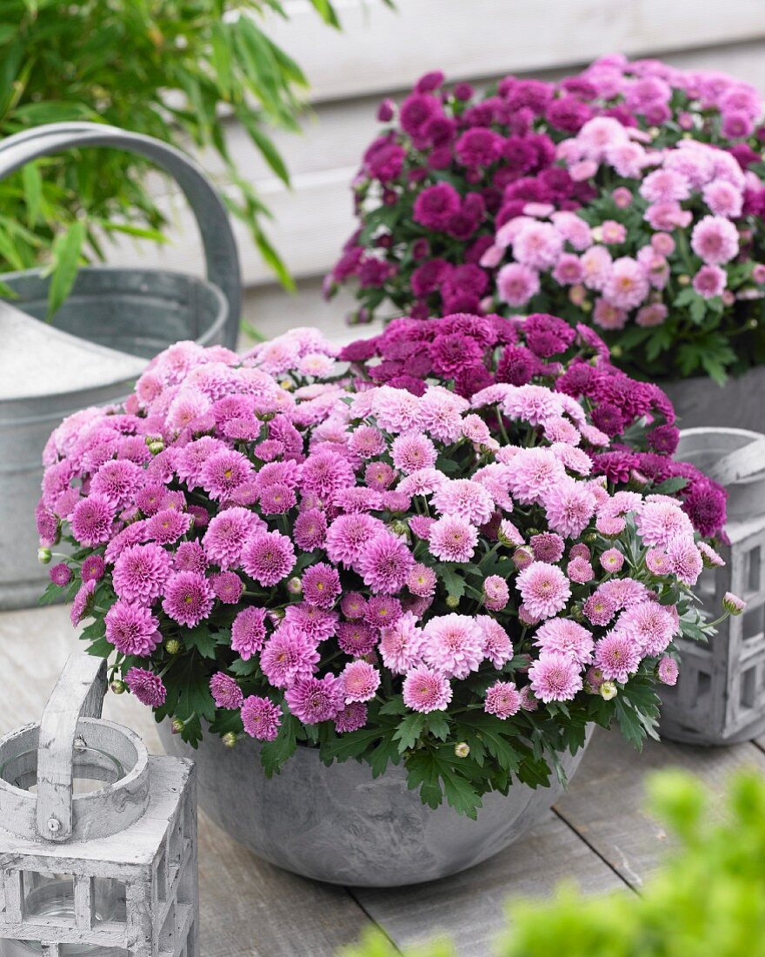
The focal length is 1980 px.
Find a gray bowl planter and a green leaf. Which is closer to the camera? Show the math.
Gray bowl planter: pixel (352, 816), depth: about 139.6 cm
Green leaf: pixel (65, 265), depth: about 195.2 cm
Comparison: 139.6 < 195.2
Closer: gray bowl planter
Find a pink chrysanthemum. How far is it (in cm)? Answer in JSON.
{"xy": [453, 644], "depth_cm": 130.0}
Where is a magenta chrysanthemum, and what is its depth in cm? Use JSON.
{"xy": [188, 598], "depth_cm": 132.7}
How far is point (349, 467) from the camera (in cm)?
139.6
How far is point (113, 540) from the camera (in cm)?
137.3
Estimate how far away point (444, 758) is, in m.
1.320
